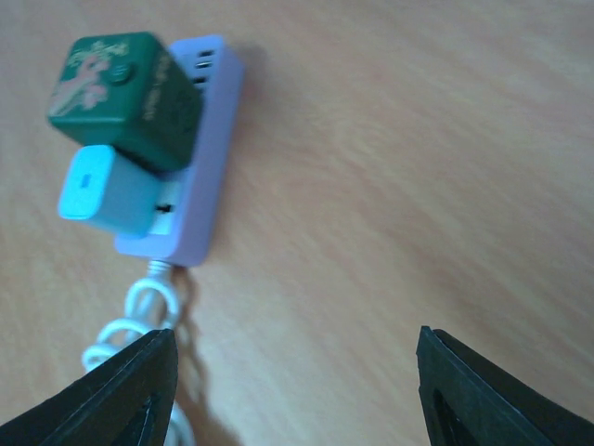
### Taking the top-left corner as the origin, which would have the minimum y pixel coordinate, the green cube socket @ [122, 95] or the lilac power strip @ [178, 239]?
the green cube socket

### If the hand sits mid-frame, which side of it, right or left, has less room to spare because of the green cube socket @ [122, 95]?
left

